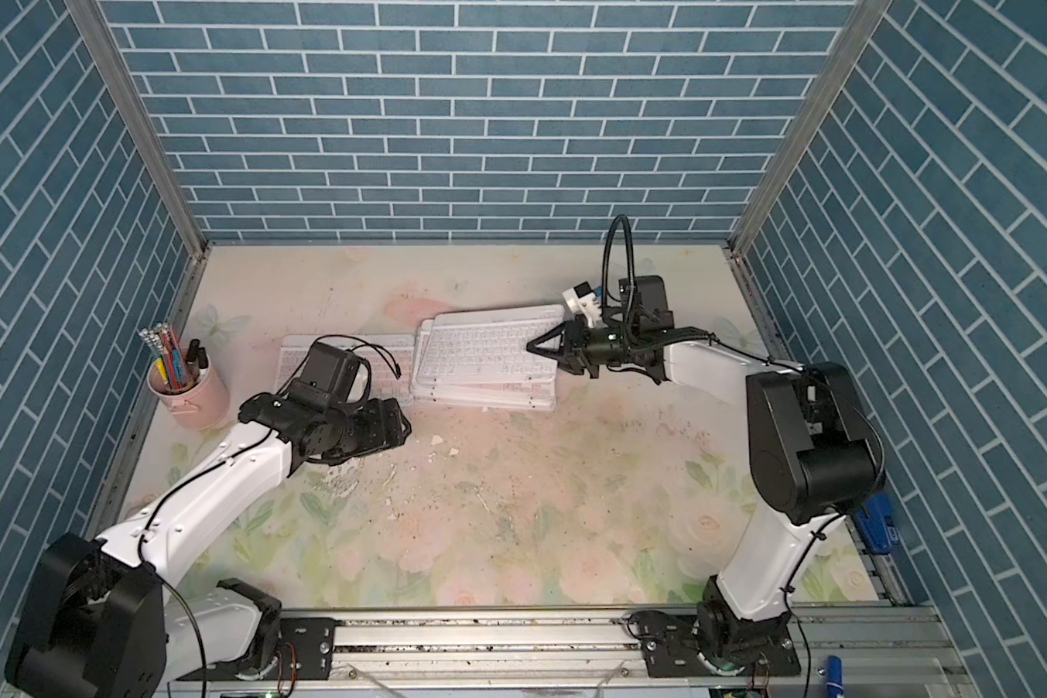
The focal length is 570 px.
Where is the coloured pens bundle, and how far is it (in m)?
(179, 371), 0.889 m
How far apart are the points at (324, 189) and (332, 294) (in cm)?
21.6
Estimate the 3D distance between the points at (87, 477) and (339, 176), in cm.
67.6
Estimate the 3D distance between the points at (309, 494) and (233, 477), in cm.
39.9
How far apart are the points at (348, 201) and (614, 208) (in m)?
0.560
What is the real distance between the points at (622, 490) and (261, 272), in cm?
80.6
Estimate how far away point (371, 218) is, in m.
1.231
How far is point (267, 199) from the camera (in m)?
1.185
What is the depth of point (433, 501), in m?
0.884
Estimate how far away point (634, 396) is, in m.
1.000
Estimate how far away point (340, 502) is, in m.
0.882
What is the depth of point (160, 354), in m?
0.860
